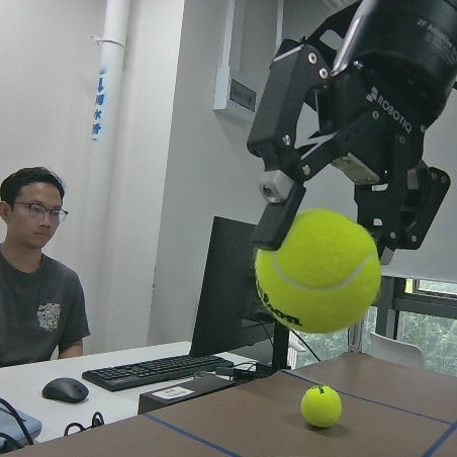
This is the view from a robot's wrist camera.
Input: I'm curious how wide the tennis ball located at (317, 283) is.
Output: 2.6 in
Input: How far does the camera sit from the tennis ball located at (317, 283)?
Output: 9.2 in
